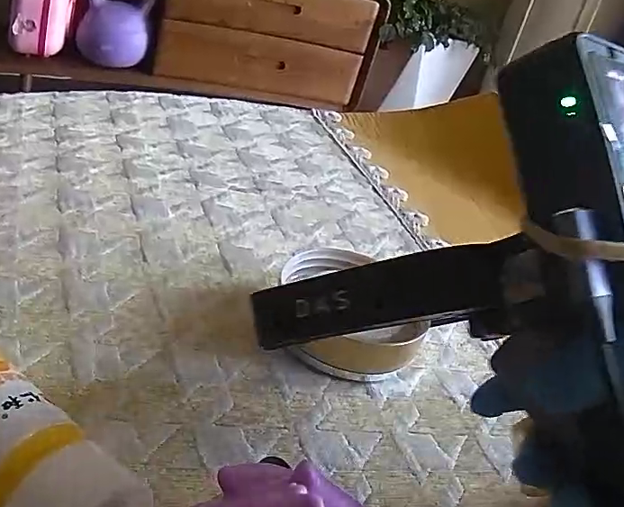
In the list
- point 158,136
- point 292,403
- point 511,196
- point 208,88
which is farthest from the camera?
point 208,88

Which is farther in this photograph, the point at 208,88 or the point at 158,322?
the point at 208,88

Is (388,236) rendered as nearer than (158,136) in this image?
Yes

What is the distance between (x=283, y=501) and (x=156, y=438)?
139mm

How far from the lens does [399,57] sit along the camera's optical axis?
165.8 cm

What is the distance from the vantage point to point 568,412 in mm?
181

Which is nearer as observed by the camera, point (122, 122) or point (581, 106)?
point (581, 106)

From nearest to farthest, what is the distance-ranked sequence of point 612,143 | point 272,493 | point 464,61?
1. point 272,493
2. point 612,143
3. point 464,61

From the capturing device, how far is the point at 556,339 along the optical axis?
0.179 metres

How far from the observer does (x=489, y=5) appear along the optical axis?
1.772 metres

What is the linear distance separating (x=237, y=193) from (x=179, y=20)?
120.5 cm

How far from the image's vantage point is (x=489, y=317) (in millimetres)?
207

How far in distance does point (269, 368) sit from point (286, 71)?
1402 millimetres

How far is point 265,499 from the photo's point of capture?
0.396 ft

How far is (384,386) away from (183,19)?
4.512ft

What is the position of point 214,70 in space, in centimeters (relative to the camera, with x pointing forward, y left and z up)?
(157.4, 22.6, 44.5)

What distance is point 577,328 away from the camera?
0.564 ft

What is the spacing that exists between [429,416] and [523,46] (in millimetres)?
1635

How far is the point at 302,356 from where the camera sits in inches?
12.05

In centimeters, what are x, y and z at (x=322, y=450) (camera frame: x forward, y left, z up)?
(26.3, -0.5, -7.9)

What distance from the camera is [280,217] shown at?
0.420 m

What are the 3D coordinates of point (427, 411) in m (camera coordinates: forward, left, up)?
(0.303, -0.054, -0.072)

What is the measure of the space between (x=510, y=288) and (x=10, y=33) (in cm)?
155.0
